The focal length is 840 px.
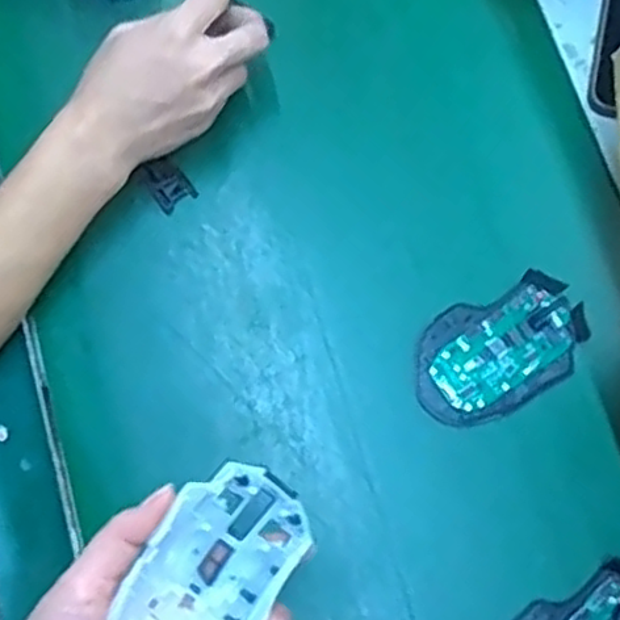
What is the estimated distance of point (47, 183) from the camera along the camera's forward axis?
0.499 m

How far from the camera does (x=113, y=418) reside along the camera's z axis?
1.738 ft

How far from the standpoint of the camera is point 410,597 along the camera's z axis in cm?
50.0

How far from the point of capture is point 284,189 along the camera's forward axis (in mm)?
578

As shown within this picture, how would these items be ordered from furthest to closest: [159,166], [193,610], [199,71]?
[159,166] > [199,71] > [193,610]

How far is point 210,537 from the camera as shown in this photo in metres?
0.392

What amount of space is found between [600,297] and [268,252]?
0.219m

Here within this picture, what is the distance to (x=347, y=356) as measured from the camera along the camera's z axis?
0.541m

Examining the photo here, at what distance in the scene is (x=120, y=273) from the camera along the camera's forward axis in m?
0.551

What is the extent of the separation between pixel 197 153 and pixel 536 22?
262mm

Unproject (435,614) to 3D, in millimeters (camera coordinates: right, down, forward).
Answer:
(75, 181, 497)

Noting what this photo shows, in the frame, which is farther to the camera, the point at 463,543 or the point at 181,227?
the point at 181,227

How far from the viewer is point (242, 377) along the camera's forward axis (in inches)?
21.14

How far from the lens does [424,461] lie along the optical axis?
0.521 m

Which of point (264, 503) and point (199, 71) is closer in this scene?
point (264, 503)

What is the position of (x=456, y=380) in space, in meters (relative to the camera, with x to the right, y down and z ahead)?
(0.093, 0.044, 0.530)

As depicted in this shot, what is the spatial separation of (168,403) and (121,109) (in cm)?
18.3

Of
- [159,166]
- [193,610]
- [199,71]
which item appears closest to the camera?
[193,610]

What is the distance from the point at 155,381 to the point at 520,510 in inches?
9.55

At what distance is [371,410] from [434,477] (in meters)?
0.057

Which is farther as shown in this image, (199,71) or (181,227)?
(181,227)

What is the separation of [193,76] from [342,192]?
13.2 cm

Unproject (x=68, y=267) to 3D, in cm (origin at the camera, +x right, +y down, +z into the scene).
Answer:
(-15.7, -2.8, 54.7)
